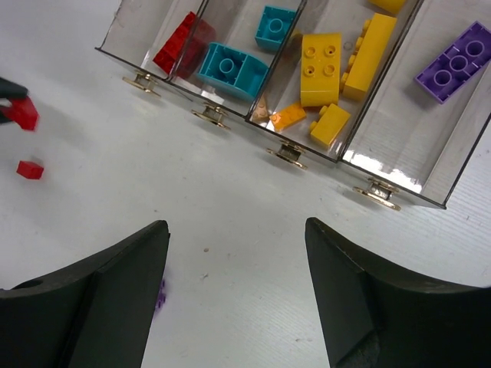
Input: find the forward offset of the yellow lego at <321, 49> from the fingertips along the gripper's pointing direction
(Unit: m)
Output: Roughly 0.166 m ahead of the tips.
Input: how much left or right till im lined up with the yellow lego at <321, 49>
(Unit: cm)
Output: 6.7 cm right.
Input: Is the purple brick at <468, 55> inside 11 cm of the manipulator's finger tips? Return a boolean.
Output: False
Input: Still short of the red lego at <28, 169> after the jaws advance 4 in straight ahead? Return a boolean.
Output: True
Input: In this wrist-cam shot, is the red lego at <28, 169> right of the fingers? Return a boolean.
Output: False
